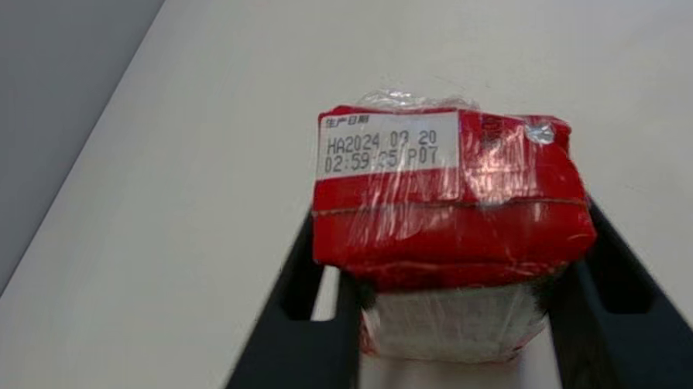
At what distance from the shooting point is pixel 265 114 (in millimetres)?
213

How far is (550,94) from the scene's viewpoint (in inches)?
7.56

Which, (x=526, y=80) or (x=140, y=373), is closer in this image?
(x=140, y=373)

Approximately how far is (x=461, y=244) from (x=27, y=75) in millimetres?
181

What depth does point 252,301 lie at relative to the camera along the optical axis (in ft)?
0.58

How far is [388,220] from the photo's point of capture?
0.08 m

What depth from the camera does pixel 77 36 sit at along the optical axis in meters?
0.21

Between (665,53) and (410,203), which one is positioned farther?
(665,53)

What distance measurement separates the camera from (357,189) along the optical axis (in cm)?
8.1

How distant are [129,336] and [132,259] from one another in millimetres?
28

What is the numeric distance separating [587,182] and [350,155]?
0.408 feet

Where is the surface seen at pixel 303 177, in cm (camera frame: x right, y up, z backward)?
(-1.6, 0.7, -19.6)

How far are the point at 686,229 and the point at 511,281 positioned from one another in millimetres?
120

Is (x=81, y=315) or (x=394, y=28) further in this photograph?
(x=394, y=28)

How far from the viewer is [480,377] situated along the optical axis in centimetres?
15.0

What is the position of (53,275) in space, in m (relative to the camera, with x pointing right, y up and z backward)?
(-0.105, -0.029, -0.195)

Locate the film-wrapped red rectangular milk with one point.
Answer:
(444, 198)

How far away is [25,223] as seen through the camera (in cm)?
19.9
